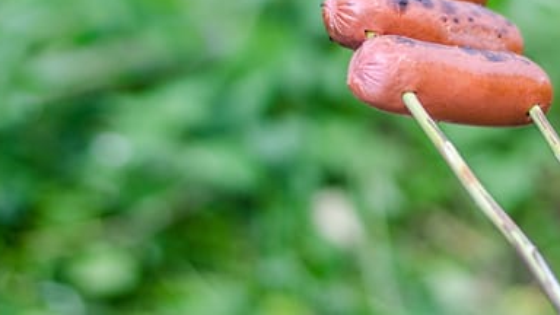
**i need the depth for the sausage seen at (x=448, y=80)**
63.0 cm

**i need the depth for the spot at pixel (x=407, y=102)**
61.8 cm

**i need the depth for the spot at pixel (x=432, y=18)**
66.5 cm

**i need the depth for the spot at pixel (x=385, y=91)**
61.8 cm

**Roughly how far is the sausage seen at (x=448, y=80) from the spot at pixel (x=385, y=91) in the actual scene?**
3.2 cm

